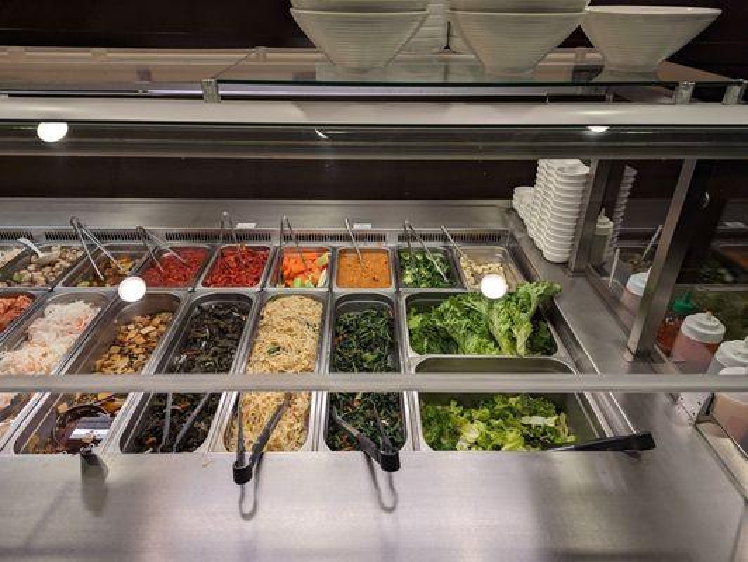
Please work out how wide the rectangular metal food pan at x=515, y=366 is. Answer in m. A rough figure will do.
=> 0.3 m.
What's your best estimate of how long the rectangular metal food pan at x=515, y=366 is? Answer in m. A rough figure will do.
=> 0.4 m.
